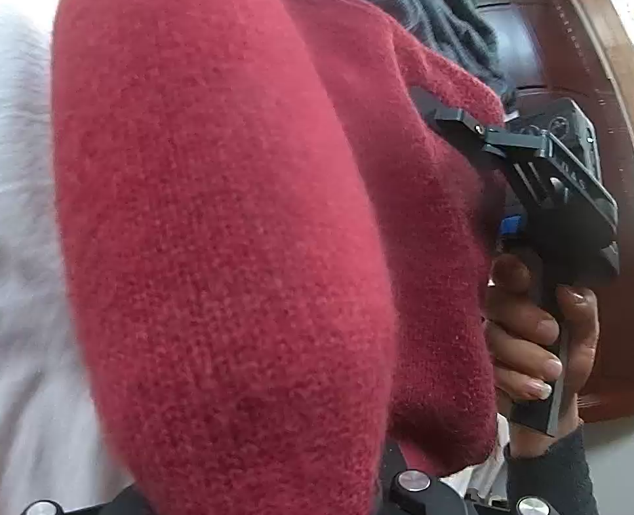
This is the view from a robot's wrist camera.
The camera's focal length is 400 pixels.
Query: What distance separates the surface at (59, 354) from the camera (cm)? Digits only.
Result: 14
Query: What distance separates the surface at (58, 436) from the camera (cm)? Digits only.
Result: 13
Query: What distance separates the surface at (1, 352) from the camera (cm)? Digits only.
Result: 12
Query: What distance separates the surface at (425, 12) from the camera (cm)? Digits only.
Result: 63
